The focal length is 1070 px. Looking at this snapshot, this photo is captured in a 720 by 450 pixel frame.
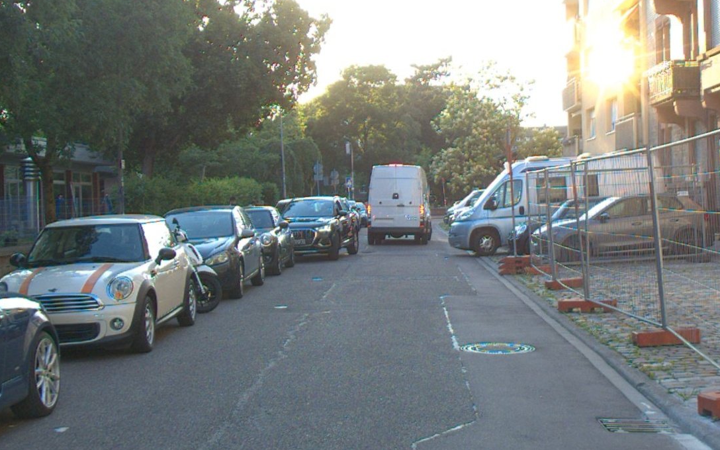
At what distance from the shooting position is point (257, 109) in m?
40.2

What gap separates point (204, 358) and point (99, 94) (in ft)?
46.3

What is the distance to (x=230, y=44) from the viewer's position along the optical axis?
38620 millimetres

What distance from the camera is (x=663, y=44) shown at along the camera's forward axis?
36414mm

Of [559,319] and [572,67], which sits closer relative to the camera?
[559,319]

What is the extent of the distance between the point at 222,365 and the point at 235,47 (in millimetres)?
28729

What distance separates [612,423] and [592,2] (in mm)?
42799

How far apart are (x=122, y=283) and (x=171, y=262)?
1146 mm

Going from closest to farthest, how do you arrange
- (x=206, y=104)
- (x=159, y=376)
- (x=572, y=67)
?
(x=159, y=376) → (x=206, y=104) → (x=572, y=67)

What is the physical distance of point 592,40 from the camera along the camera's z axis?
48.5m

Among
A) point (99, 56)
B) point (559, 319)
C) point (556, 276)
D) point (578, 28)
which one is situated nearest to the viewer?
point (559, 319)

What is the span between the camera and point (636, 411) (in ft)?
26.6

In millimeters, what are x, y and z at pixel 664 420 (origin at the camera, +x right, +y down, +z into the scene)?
(2245, 1379, 7774)

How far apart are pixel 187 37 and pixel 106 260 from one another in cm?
1799

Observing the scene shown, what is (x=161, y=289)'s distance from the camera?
12283mm

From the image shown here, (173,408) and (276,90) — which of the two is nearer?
(173,408)

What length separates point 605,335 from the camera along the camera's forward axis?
475 inches

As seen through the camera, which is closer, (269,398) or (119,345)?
(269,398)

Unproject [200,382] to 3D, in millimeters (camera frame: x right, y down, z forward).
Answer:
(-1391, 1317, 9536)

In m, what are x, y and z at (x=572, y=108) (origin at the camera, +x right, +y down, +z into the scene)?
(10.78, -5.62, 53.44)

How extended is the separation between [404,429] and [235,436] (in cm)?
115

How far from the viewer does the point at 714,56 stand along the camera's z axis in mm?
27751

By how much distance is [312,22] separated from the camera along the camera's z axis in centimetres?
3812
